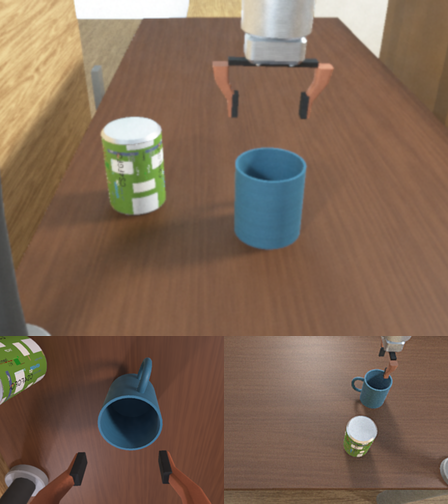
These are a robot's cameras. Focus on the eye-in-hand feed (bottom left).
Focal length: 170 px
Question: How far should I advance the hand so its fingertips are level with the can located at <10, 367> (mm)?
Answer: To be level with the can located at <10, 367>, the gripper must still advance 72 mm.

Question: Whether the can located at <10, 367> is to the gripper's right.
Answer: No.

